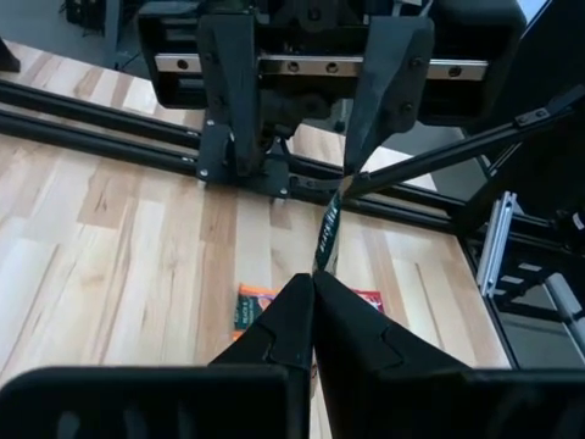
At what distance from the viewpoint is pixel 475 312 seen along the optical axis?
0.546 m

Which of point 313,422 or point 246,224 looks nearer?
point 313,422

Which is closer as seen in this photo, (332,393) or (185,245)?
(332,393)

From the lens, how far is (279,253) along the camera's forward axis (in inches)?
19.18

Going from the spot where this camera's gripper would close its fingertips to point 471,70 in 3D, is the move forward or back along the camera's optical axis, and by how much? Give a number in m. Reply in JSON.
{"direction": "forward", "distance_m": 0.089}

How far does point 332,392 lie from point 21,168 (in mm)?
477

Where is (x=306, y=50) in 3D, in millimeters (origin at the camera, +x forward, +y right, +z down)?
(207, 7, -88)

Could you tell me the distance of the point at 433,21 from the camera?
18.8 cm

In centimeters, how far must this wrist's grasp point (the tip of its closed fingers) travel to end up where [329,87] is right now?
14.6

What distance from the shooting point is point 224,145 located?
529mm

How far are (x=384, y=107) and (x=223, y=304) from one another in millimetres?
286

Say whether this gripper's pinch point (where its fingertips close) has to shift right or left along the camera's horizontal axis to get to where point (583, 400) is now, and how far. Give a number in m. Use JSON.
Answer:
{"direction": "right", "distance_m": 0.020}

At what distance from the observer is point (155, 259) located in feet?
1.372

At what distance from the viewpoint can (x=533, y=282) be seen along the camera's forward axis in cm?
73.2

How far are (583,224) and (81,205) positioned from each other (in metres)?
0.791

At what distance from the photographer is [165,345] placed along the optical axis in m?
0.362

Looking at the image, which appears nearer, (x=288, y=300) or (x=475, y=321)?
(x=288, y=300)

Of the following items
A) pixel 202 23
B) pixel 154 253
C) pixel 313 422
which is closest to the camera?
pixel 202 23

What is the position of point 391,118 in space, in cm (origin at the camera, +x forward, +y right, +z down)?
(20.3, 5.0, -5.1)

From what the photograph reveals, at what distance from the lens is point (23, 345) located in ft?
1.045

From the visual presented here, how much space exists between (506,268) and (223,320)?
0.538 m

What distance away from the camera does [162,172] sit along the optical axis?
505 millimetres

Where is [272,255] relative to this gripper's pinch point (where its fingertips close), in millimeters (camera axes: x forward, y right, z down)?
(370, -31, 23)

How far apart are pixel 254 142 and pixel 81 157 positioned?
39.3 cm

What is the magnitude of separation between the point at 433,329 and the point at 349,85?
37.8 cm

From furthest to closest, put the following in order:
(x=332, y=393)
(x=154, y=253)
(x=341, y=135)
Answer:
(x=341, y=135) > (x=154, y=253) > (x=332, y=393)

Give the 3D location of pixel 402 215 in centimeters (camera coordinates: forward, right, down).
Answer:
(61.0, 16.8, -0.6)
